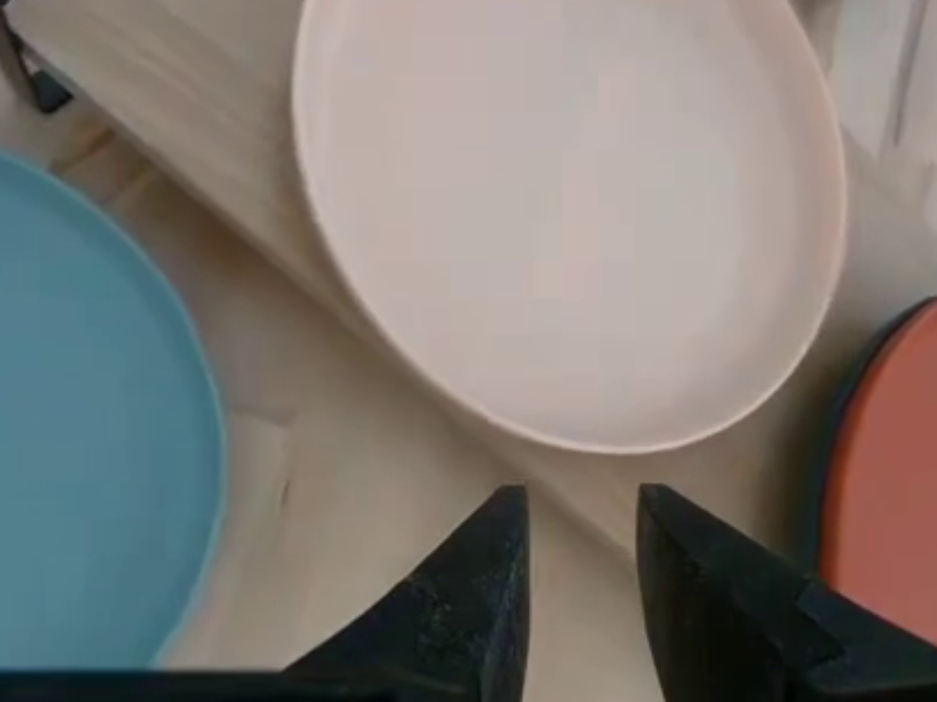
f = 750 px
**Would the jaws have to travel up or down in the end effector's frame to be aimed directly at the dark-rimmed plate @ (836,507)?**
down

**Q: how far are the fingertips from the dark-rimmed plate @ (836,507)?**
0.156m

